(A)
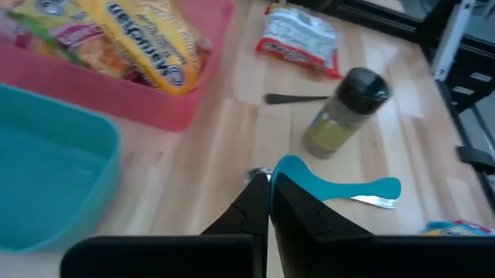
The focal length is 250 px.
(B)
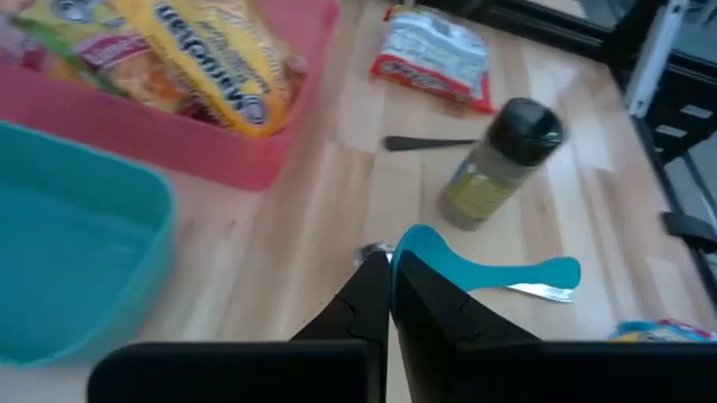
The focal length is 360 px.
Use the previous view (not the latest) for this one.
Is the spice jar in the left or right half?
right
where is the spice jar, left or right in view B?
right
